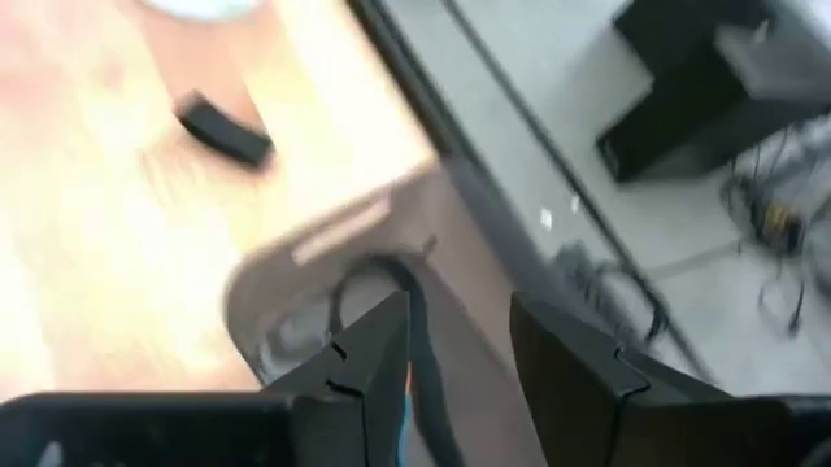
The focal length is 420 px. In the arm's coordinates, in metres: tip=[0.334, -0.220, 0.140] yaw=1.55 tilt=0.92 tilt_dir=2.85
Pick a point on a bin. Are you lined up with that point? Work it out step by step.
Bin: at (281, 280)
Spot straight below the gripper: (350, 391)
Offset right in the picture ≈ -0.045 m
Offset up in the picture ≈ 0.038 m
Picture right, in the arm's axes = (cos(yaw), sin(yaw)) = (cos(1.55), sin(1.55)) = (0.021, 1.000)
Picture up, in the arm's axes = (-sin(yaw), cos(yaw)) = (-1.000, 0.021)
Move = offset right * picture right + offset up * picture up = -0.045 * (0.021, 1.000) + 0.038 * (-1.000, 0.021) = (-0.039, -0.044) m
Target = tip + move = (0.334, -0.220) + (-0.039, -0.044) = (0.295, -0.264) m
Distance to move = sqrt((-0.039)^2 + (-0.044)^2) = 0.059 m
Lined up (within 0.02 m)? 0.059 >= 0.02, so no
